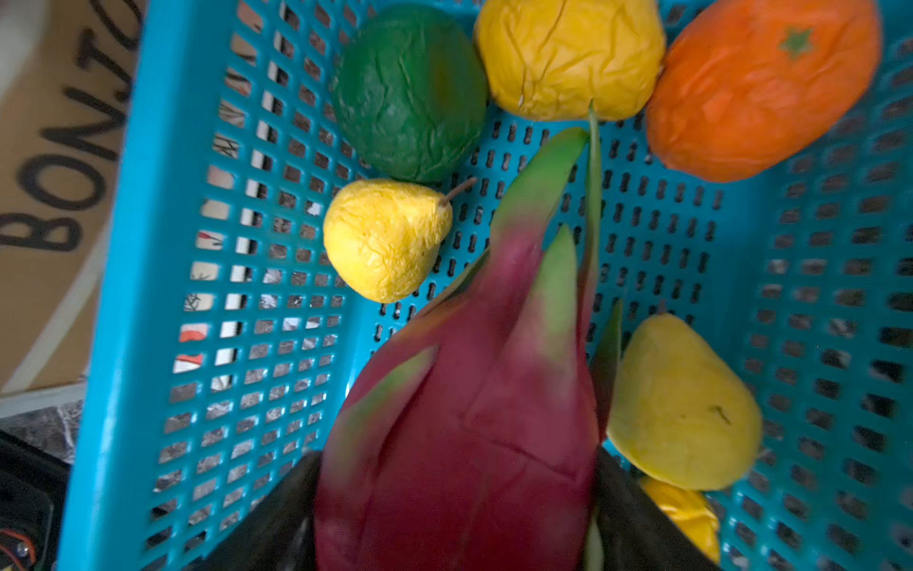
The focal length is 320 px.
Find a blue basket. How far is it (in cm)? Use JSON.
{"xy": [778, 258], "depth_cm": 14.0}
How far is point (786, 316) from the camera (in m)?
0.132
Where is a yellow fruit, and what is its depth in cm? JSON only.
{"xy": [568, 54], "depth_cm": 12.3}
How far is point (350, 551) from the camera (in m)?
0.068
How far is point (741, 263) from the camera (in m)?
0.155
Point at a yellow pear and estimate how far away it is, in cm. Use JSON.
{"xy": [388, 221], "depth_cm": 13.3}
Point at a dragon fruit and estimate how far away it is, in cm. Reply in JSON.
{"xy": [464, 441], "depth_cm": 7.3}
